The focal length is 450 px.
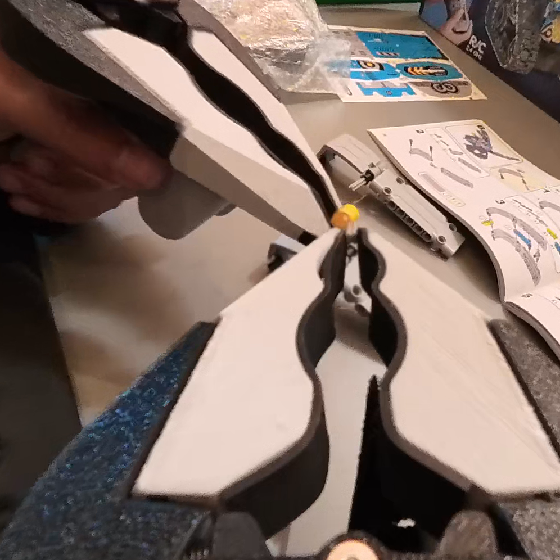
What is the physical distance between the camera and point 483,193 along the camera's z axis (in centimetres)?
31.3

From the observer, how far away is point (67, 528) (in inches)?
2.56

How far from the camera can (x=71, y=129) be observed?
167mm

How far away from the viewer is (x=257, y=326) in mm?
95

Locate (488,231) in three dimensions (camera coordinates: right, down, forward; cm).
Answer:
(13.9, -3.2, 27.6)

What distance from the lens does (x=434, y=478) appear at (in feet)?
0.208

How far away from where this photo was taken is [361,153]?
305mm

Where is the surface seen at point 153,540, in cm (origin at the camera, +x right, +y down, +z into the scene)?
(-1.5, 3.3, 6.2)

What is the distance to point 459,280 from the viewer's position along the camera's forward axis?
0.908 feet

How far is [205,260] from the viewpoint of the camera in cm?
26.1

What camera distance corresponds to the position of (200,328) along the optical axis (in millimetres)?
98

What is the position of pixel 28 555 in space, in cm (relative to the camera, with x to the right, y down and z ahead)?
(-3.0, 3.4, 6.3)
